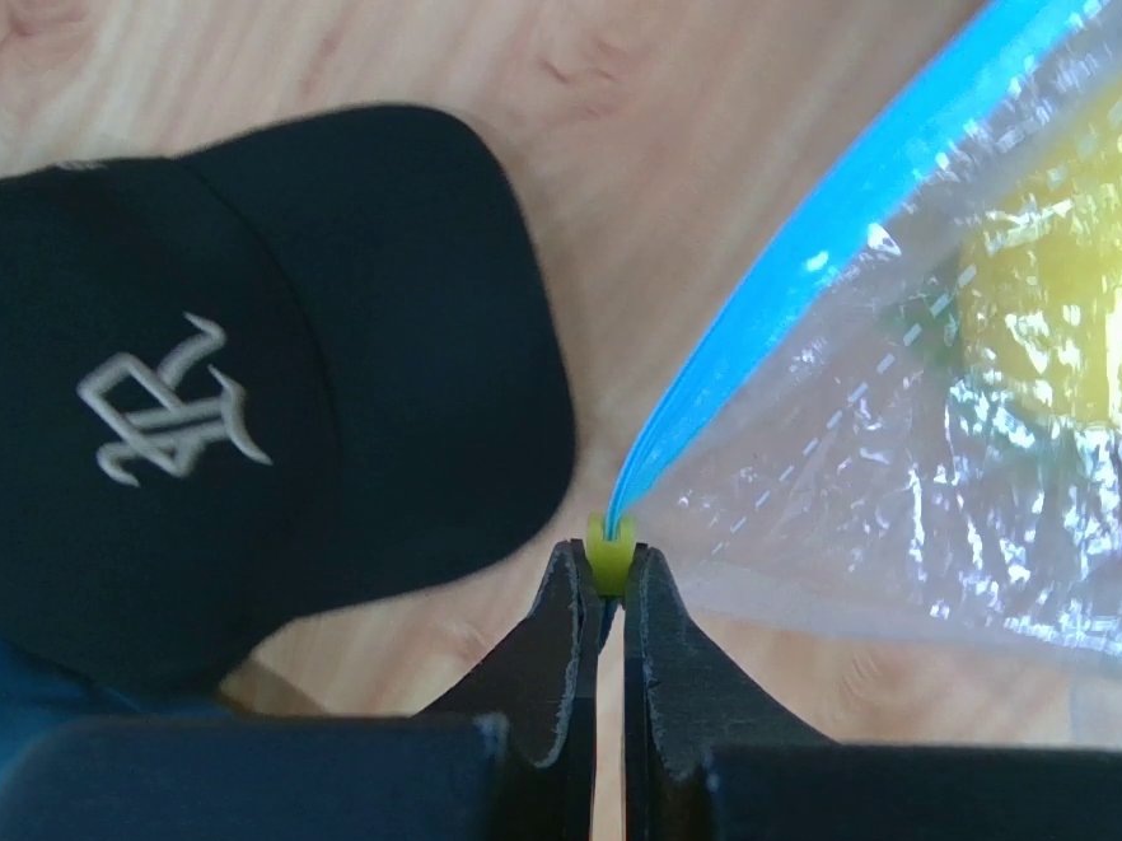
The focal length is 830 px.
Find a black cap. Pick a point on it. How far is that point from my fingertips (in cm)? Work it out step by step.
Where the fingertips would meet: pixel (615, 571), depth ≈ 14.9 cm
Black cap: pixel (197, 360), depth ≈ 23.3 cm
Forward = object depth − fingertip depth = 23.3 − 14.9 = 8.4 cm
Right of the fingertips ≈ -11.9 cm
Down from the fingertips ≈ -4.9 cm
Distance = √(forward² + right² + down²) = √(8.4² + (-11.9)² + (-4.9)²) = 15.4 cm
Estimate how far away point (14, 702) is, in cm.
26.4
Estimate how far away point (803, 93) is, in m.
0.254
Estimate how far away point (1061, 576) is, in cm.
26.2
